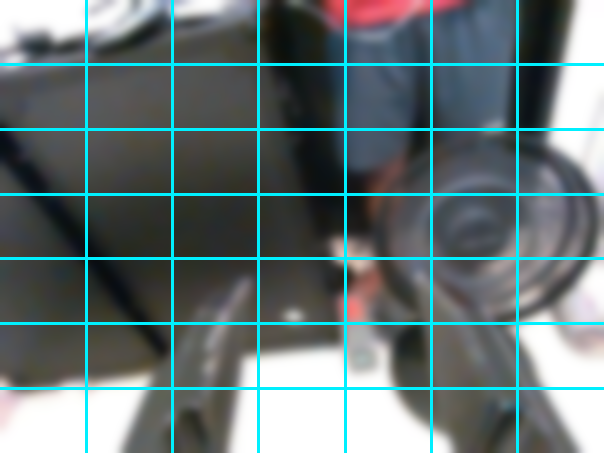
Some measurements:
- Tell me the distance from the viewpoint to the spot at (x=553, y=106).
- around 965 mm
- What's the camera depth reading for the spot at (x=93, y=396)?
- around 987 mm
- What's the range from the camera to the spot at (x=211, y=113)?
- around 599 mm
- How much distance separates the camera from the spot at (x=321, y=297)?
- around 860 mm
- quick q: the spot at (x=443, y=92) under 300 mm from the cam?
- no
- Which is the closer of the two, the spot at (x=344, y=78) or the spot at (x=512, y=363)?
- the spot at (x=512, y=363)
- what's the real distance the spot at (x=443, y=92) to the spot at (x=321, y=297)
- around 487 mm
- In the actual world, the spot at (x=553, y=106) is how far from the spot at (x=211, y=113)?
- around 860 mm
